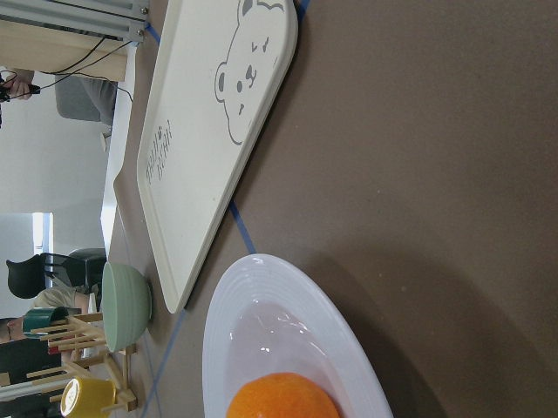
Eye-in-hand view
Checking: how far is point x=173, y=111 from my camera right now?
It's 0.494 m away.
Note to self: check how much farther point x=25, y=47 is from the camera than point x=518, y=354.
About 0.965 m further away.
I want to know how far point x=25, y=47 is from point x=401, y=174.
Looks like 1.270 m.
